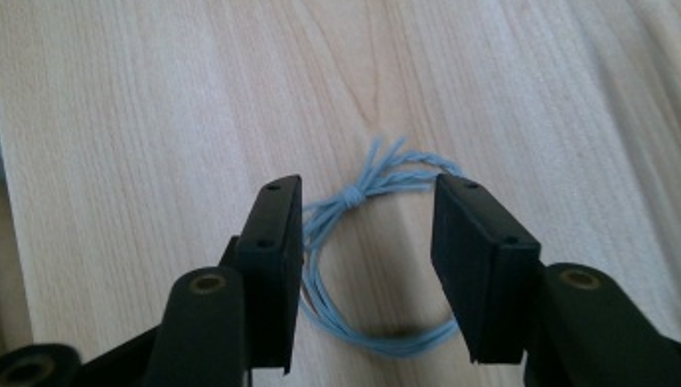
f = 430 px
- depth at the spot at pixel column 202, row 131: 13.7 cm
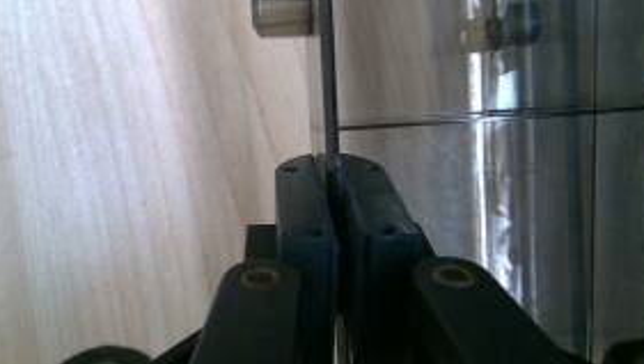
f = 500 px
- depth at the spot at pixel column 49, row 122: 13.7 cm
